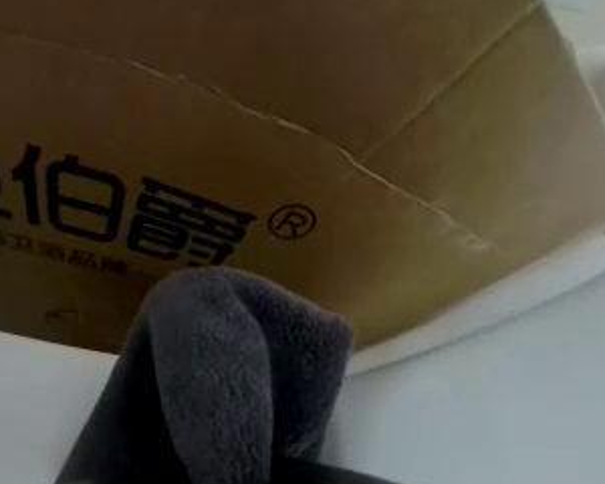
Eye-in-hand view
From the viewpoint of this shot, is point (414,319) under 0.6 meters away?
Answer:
yes
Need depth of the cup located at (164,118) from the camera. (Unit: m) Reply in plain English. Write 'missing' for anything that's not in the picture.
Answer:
missing
